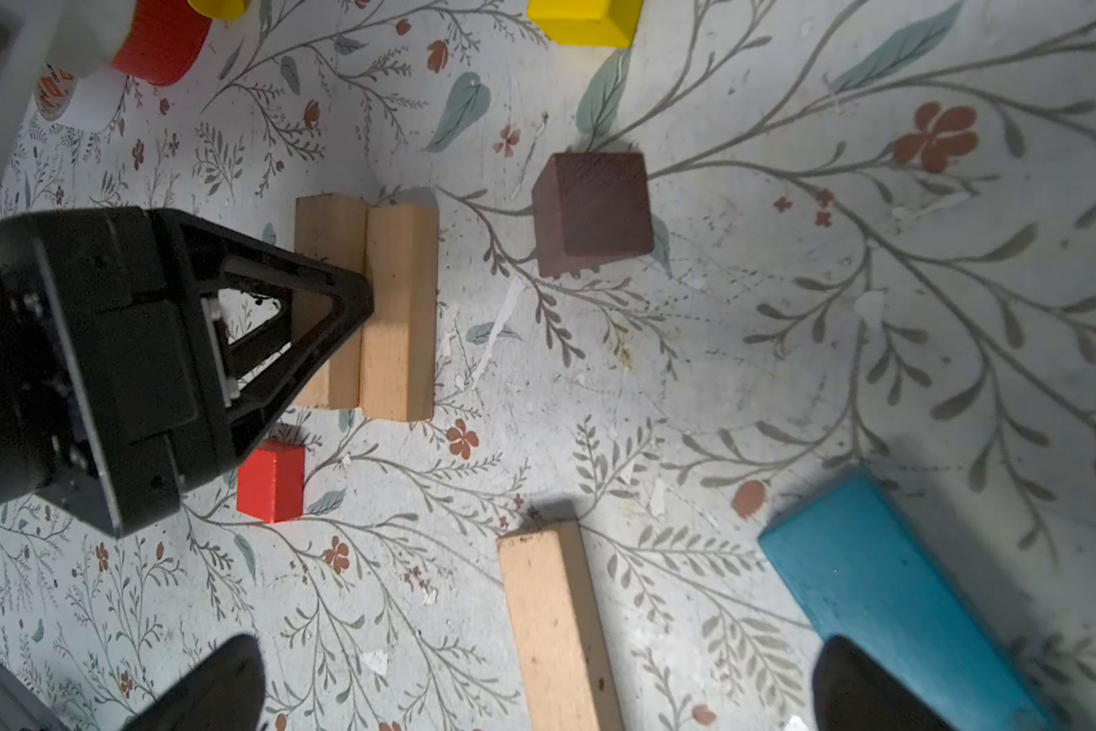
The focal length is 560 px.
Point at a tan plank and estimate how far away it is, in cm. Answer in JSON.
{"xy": [571, 696], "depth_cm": 16.6}
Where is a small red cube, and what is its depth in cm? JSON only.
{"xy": [274, 469], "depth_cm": 24.6}
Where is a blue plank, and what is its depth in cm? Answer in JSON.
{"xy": [867, 586], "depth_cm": 12.5}
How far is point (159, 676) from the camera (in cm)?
32.9
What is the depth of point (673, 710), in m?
0.164
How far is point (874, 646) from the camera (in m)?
0.124
